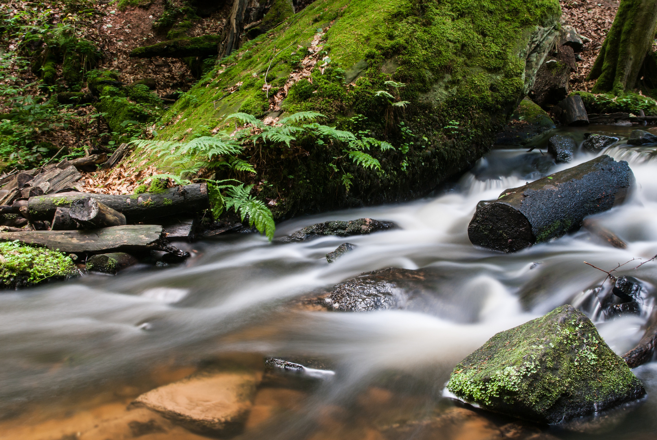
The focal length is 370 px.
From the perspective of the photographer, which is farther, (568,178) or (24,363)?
(568,178)

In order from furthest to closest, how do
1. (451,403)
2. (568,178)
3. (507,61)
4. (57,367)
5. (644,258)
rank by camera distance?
(507,61), (568,178), (644,258), (57,367), (451,403)

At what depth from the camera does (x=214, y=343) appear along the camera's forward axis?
3.16 metres

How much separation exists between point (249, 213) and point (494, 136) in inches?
195

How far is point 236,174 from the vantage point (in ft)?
17.2

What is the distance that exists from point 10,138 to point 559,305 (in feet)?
31.1

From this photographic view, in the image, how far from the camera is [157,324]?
11.6 ft

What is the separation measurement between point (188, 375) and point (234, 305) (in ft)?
4.39

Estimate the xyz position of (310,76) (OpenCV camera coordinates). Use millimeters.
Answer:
(-286, -2293, 5977)

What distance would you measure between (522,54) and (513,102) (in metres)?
0.96

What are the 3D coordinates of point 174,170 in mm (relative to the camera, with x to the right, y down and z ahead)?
(-2198, -707, 5344)

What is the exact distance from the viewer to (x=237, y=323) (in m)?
3.58

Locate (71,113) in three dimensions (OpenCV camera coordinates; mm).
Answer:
(-5919, -2447, 8633)

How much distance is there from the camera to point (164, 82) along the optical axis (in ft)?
37.0

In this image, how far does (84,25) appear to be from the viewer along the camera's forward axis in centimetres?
1162

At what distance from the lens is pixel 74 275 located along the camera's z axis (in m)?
4.39

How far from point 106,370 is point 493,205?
425cm

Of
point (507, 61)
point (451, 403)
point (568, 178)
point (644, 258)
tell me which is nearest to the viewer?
point (451, 403)

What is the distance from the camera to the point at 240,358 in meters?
2.87

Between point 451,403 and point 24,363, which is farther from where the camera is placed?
point 24,363

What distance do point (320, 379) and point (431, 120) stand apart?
493cm

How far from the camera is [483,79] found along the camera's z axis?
666 centimetres

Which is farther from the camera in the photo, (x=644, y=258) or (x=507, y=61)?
(x=507, y=61)
